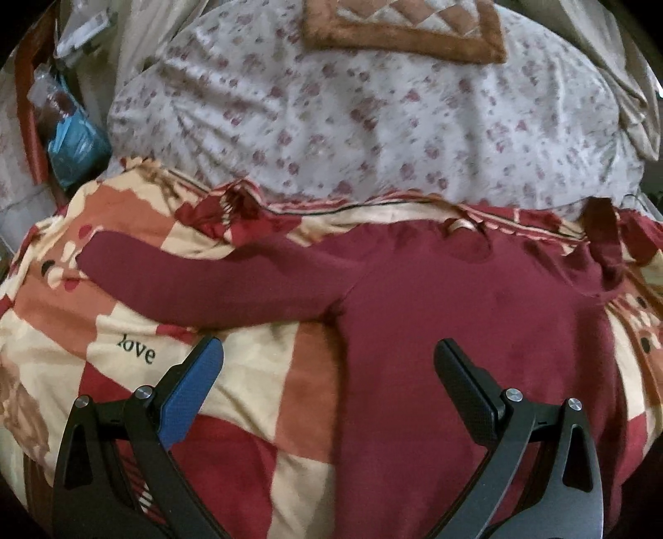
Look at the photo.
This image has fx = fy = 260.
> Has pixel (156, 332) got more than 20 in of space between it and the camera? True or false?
false
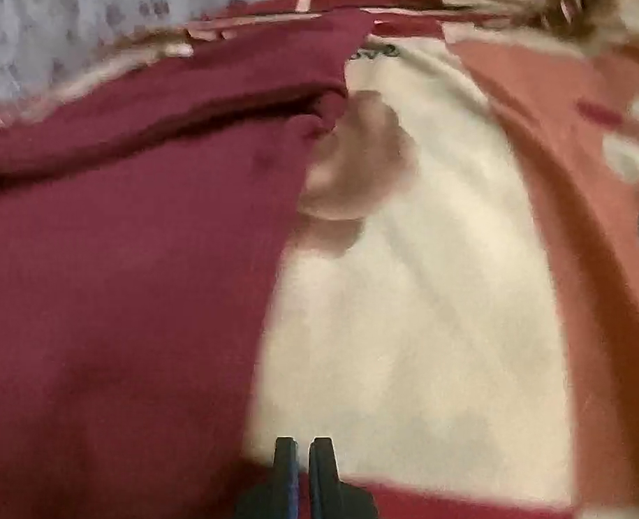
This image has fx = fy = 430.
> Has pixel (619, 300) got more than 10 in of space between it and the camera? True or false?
false
